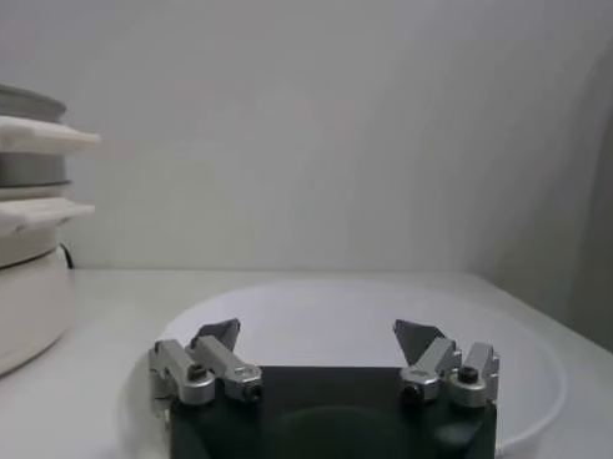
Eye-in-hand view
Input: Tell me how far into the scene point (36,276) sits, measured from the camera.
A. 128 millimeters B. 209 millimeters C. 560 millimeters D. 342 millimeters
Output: D
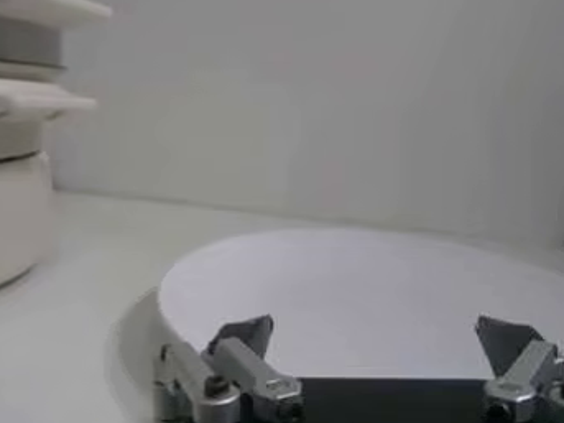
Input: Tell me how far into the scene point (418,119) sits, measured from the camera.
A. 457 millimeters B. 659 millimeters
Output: B
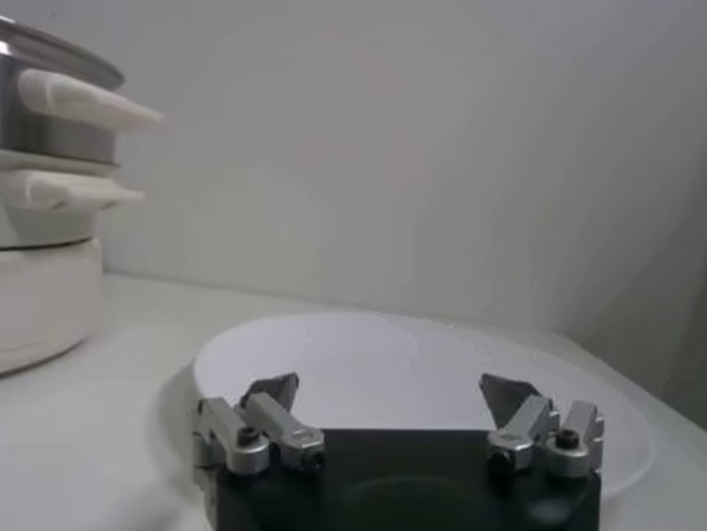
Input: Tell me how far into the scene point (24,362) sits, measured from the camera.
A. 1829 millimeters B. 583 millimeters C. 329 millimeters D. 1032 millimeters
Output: C
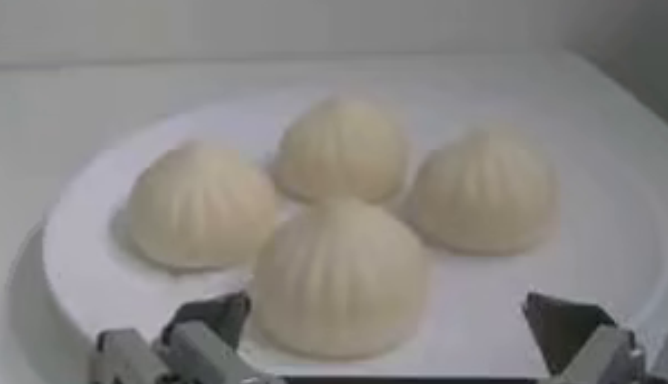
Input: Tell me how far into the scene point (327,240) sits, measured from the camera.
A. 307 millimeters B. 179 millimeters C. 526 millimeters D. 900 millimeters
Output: A
